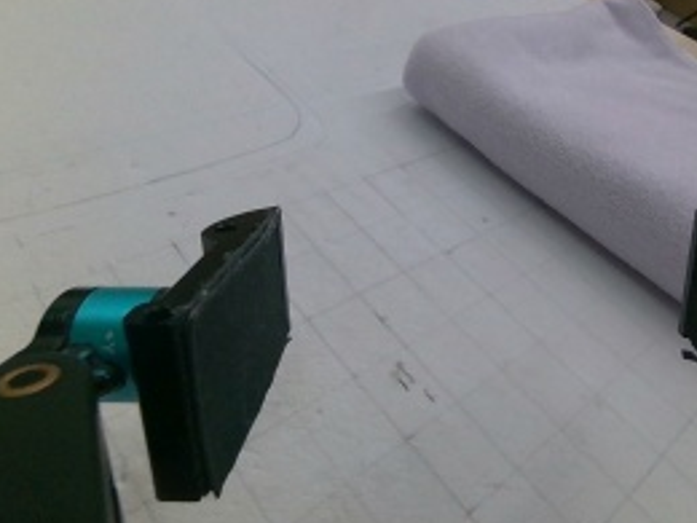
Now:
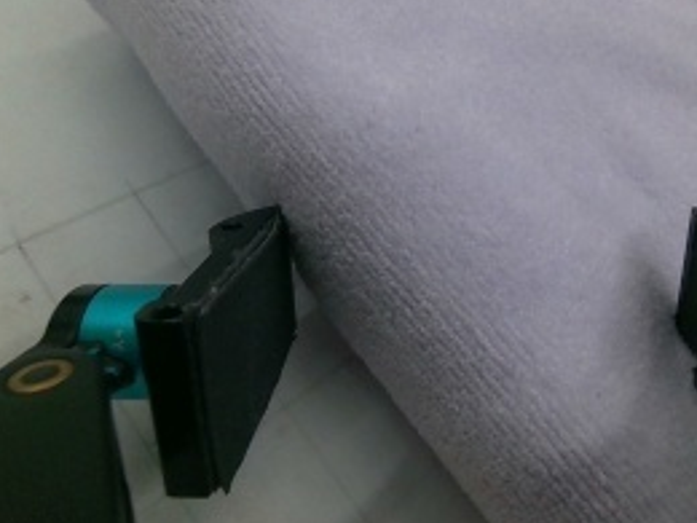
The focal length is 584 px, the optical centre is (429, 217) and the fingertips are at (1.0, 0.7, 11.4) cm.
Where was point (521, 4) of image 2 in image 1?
[580, 78]
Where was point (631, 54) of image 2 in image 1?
[634, 95]
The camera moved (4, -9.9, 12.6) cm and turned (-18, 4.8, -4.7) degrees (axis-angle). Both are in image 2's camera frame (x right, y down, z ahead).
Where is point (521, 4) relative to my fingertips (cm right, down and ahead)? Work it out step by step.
In image 1: (580, 78)
Lens distortion: small
With the camera's turn undone = (580, 78) rotated by (18, -4.8, 4.7) degrees = (565, -120)
Disparity in y = -120 - 4 = -124 px
Pixels from centre = -120 - 217 = -337 px
Depth = (focal length * move down - pixels from centre * move ahead) / disparity = (584 * (-9.9) - (-337) * 12.6) / (-124) = (-5781.6 - (-4246.2)) / (-124) = -1535.4 / (-124) = 12.4 cm
Right of the camera = (x - centre x) * depth / focal length = (521 - 429) * 12.4 / 584 = 2.0 cm
Down from the camera = (y - centre y) * depth / focal length = (4 - 217) * 12.4 / 584 = -4.5 cm
From the fingertips = (right, down, depth) - fingertips = (2.0, -4.5, 12.4) - (1.0, 0.7, 11.4) = (1.0, -5.2, 1.0) cm
Would the fingertips close on that exact spot? no
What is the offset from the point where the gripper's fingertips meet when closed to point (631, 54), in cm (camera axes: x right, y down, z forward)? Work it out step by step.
In image 1: (634, 95)
Lens distortion: small
With the camera's turn undone = (634, 95) rotated by (18, -4.8, 4.7) degrees = (619, -92)
Disparity in y = -92 - 54 = -146 px
Pixels from centre = -92 - 217 = -309 px
Depth = (focal length * move down - pixels from centre * move ahead) / disparity = (584 * (-9.9) - (-309) * 12.6) / (-146) = (-5781.6 - (-3893.4)) / (-146) = -1888.2 / (-146) = 12.9 cm
Right of the camera = (x - centre x) * depth / focal length = (631 - 429) * 12.9 / 584 = 4.5 cm
Down from the camera = (y - centre y) * depth / focal length = (54 - 217) * 12.9 / 584 = -3.6 cm
From the fingertips = (right, down, depth) - fingertips = (4.5, -3.6, 12.9) - (1.0, 0.7, 11.4) = (3.5, -4.3, 1.5) cm
Would the fingertips close on that exact spot? no
